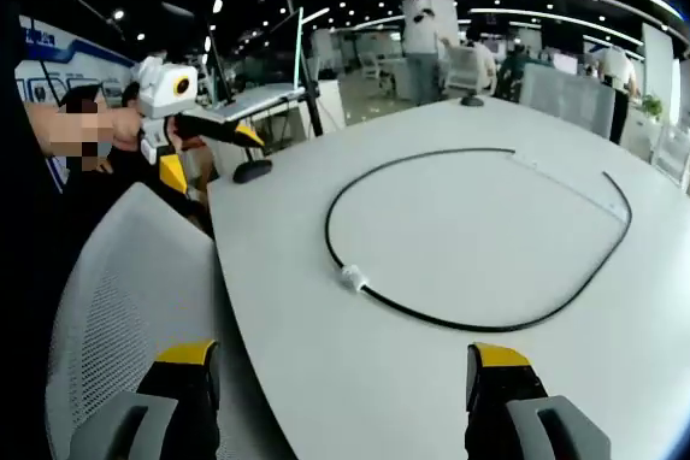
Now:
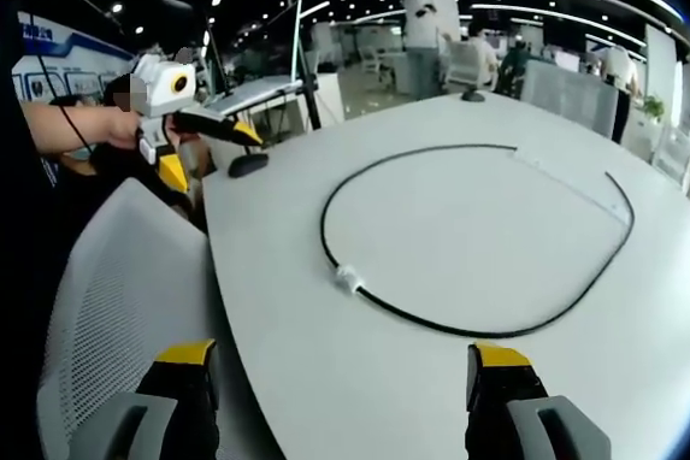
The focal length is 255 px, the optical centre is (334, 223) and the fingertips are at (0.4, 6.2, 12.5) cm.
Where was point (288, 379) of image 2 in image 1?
[296, 378]
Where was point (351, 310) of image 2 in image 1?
[356, 308]
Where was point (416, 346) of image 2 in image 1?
[419, 343]
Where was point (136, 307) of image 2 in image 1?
[144, 308]
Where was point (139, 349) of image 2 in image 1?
[148, 348]
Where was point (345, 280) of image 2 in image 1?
[350, 279]
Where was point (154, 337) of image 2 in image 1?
[162, 337]
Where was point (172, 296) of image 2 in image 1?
[180, 298]
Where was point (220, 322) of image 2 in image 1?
[228, 322]
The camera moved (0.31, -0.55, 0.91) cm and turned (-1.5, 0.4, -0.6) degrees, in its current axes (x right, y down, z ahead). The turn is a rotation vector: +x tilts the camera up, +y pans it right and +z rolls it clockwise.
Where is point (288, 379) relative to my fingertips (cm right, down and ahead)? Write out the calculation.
Same point in image 1: (296, 378)
Lens distortion: too large to triangulate
Depth ≈ 19.4 cm
Right of the camera ≈ -4.1 cm
Down from the camera ≈ 14.0 cm
Offset = (right, down, depth) - fingertips = (-4.1, 14.0, 19.4) - (0.4, 6.2, 12.5) = (-4.5, 7.8, 6.9) cm
If I closed now, would that point be between the fingertips? no
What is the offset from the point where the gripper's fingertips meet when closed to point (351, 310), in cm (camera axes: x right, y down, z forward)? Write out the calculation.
Same point in image 1: (356, 308)
Lens distortion: small
Corrected for the turn = (356, 308) rotated by (1.5, -0.4, 0.6) degrees = (353, 301)
Parallax in y = 301 - 310 = -9 px, too small to triangulate
Depth ≈ 24.4 cm
Right of the camera ≈ 1.7 cm
Down from the camera ≈ 8.6 cm
Offset = (right, down, depth) - fingertips = (1.7, 8.6, 24.4) - (0.4, 6.2, 12.5) = (1.3, 2.4, 11.9) cm
If I closed now, would that point be between the fingertips? no
